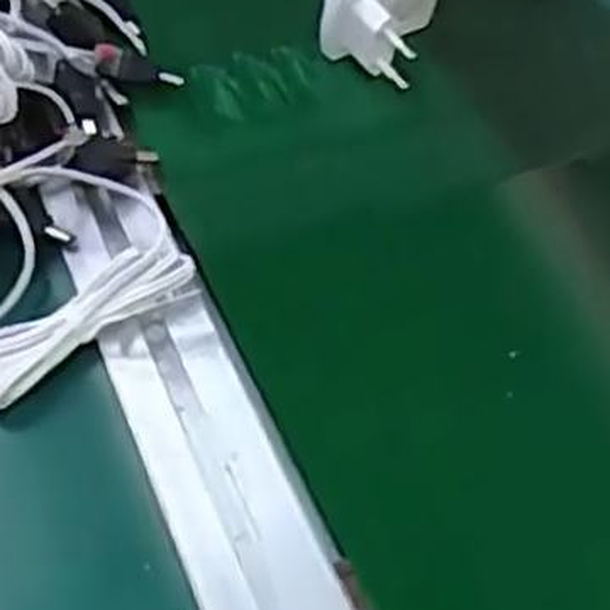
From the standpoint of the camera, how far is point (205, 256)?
0.413 metres

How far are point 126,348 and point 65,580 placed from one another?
8.8 centimetres

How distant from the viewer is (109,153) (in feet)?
1.404

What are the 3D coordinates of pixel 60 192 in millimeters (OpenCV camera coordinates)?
(-95, -44, 434)

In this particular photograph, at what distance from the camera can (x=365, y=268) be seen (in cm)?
41.5

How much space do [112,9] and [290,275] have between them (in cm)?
16.6

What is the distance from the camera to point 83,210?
1.438 feet

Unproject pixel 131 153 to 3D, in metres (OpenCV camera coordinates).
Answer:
(-0.069, -0.060, 0.438)

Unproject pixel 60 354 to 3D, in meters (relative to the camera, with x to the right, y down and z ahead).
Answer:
(-0.083, 0.017, 0.380)

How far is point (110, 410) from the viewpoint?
38.0cm

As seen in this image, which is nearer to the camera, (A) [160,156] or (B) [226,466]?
(B) [226,466]

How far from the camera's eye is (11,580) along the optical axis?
0.338 meters

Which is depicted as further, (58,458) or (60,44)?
(60,44)

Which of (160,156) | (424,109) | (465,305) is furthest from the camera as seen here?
(424,109)

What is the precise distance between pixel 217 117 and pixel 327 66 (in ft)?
0.225

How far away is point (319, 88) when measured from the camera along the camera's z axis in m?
0.504

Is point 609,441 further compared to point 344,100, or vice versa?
point 344,100

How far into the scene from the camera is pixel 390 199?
1.495 feet

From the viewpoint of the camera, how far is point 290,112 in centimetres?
48.0

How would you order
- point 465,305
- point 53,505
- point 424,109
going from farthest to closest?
point 424,109 > point 465,305 > point 53,505

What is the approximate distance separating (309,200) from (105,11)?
13.7 cm

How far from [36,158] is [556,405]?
0.691 feet

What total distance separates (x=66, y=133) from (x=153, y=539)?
0.540 ft
